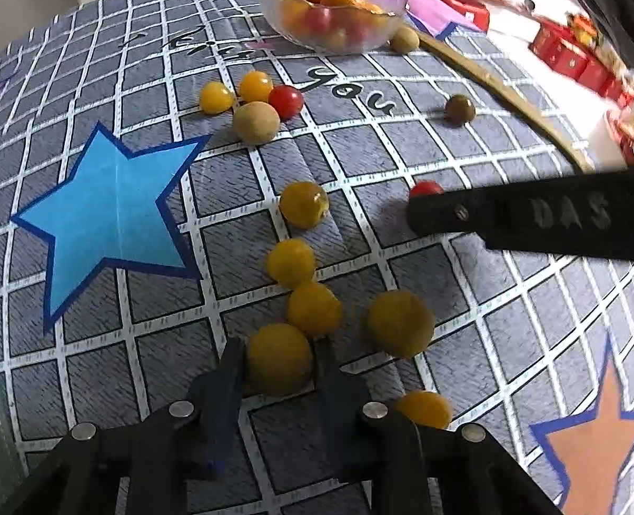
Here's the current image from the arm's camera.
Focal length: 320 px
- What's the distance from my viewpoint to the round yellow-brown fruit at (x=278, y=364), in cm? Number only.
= 10.9
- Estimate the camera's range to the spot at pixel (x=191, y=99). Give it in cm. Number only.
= 18.5
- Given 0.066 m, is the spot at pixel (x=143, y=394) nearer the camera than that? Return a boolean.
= False
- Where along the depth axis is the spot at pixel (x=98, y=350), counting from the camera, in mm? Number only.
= 115
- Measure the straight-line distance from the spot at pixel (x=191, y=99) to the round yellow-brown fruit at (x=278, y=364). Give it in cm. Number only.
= 17.6
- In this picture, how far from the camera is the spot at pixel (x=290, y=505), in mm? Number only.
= 101
